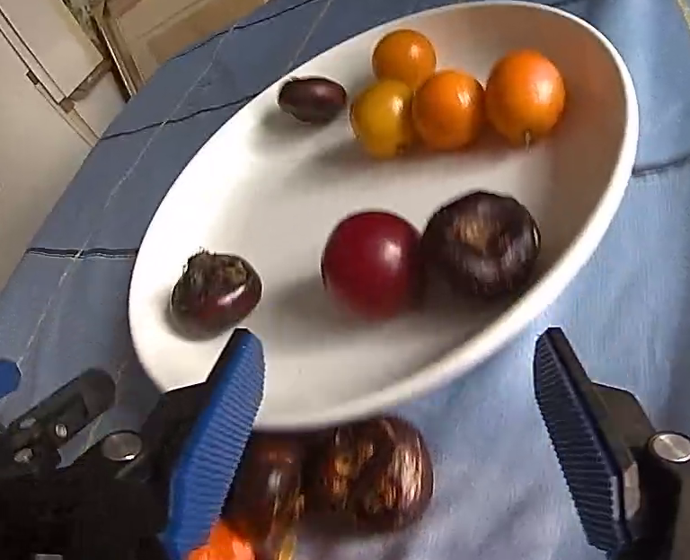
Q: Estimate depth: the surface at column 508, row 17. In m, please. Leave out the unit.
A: 0.263
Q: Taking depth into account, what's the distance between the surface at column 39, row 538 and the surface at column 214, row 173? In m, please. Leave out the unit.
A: 0.283
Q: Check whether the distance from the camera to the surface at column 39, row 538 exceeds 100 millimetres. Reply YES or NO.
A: NO.
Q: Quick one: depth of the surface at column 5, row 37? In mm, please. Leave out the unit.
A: 1167
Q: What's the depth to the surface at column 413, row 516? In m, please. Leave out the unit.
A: 0.163
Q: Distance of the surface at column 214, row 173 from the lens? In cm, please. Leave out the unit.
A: 33.3
